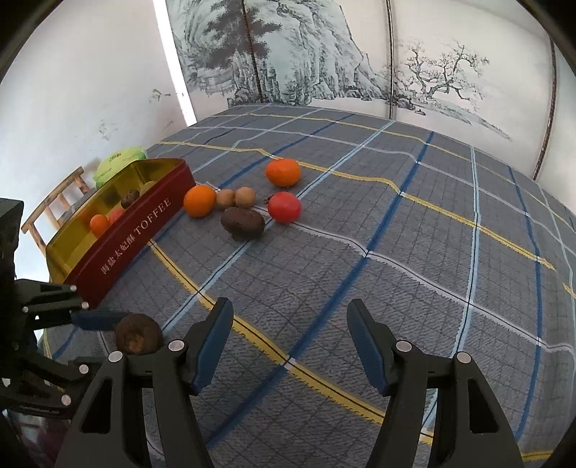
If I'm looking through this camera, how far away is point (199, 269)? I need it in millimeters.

192

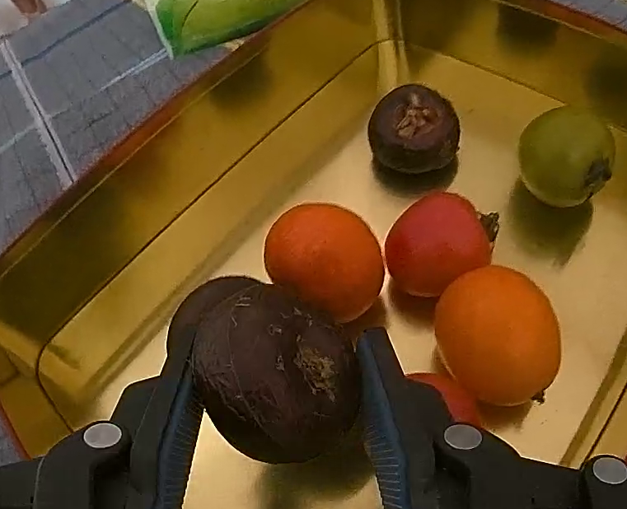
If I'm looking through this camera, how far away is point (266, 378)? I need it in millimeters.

98

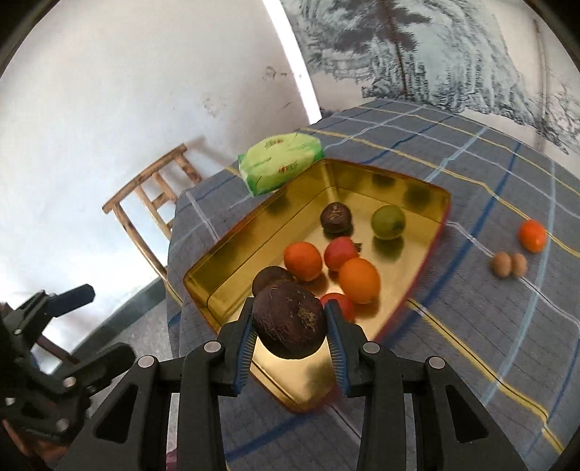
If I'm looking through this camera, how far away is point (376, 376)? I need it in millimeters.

59

